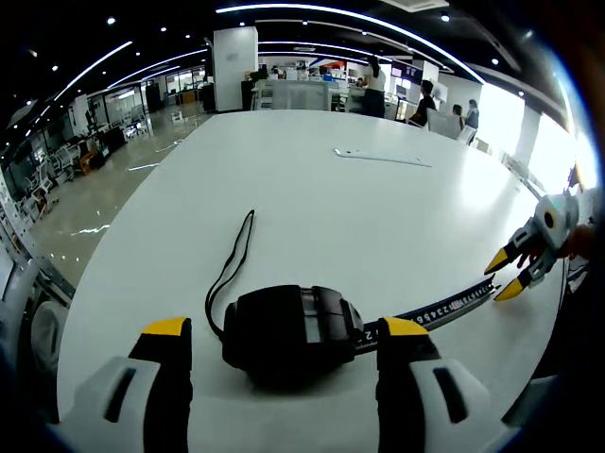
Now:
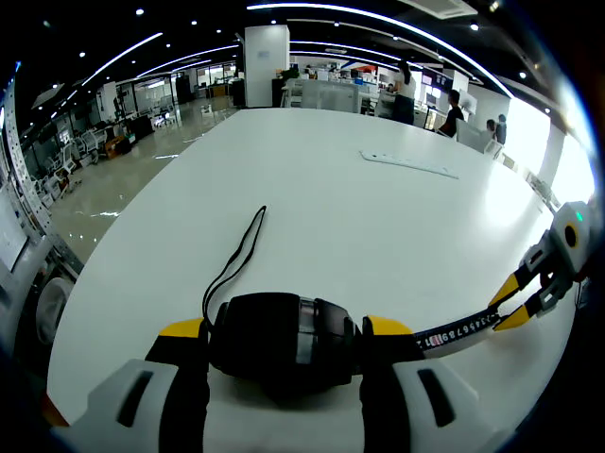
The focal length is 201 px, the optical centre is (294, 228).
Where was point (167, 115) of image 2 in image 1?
[139, 125]
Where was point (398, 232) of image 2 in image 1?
[379, 222]
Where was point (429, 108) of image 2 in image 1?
[399, 99]
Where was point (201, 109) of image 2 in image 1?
[172, 116]
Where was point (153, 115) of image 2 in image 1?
[125, 126]
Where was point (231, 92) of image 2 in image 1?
[200, 98]
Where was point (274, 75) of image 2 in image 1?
[243, 77]
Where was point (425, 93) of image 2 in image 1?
[395, 85]
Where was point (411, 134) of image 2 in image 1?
[383, 127]
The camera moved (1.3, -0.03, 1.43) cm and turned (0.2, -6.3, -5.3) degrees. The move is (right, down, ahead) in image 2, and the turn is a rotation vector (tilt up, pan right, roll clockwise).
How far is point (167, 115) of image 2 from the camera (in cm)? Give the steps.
Match in image 1: (139, 125)
Lens distortion: too large to triangulate
Depth ≈ 390.0 cm
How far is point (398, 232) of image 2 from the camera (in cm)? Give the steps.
Match in image 1: (379, 222)
Lens distortion: too large to triangulate
Depth ≈ 24.3 cm
